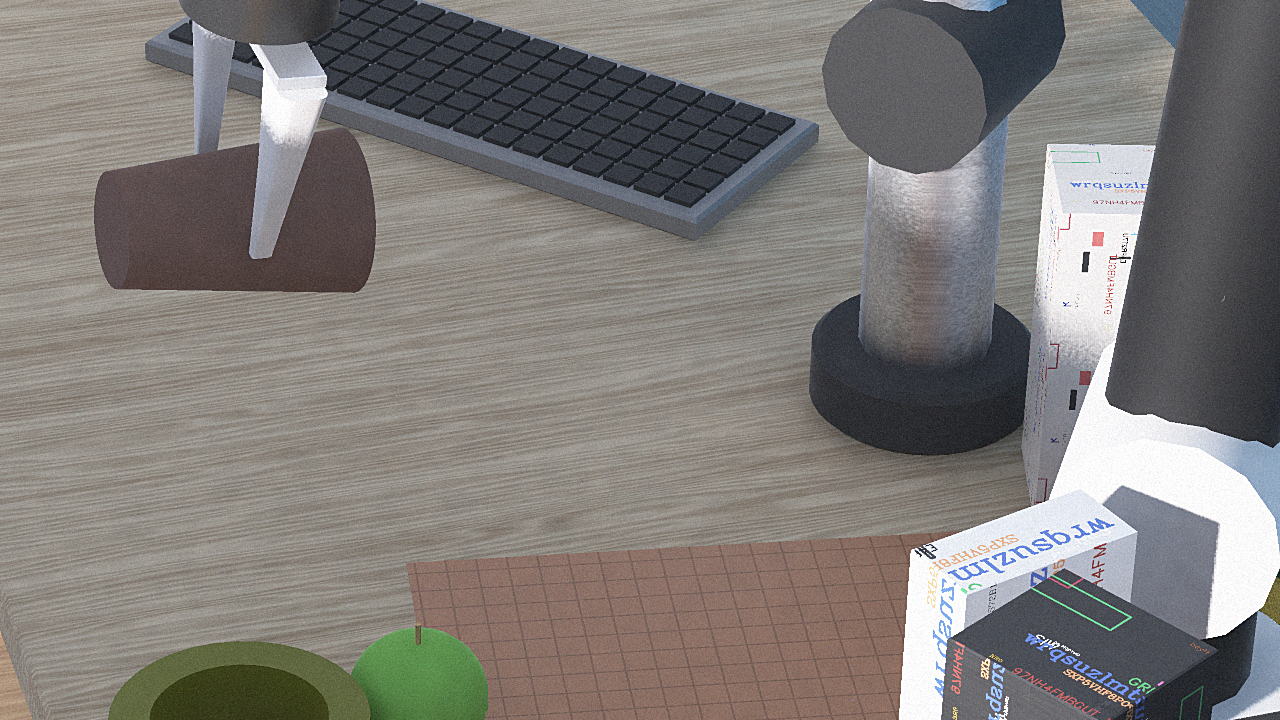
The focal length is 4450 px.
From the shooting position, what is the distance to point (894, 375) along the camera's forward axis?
2158 millimetres

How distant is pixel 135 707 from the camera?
6.197 feet

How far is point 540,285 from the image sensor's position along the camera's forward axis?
7.512 feet

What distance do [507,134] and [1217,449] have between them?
0.65 m

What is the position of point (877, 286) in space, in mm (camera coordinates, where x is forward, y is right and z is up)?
(2151, 115, 35)

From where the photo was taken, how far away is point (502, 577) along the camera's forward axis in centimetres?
206.3

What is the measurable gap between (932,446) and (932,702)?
35.9 centimetres

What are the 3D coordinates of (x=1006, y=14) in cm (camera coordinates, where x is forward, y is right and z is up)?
(207.7, 17.1, 16.1)

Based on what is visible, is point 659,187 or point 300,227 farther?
point 659,187

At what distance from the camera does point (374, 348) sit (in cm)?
223.3

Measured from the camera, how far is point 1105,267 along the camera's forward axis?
6.688ft

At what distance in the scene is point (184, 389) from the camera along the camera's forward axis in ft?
7.20

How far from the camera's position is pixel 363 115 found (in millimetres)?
2415

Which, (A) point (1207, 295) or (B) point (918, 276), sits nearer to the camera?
(A) point (1207, 295)

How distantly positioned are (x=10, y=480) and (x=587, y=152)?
0.41 m

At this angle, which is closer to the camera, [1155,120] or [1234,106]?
[1234,106]

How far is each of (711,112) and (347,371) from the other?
309 millimetres
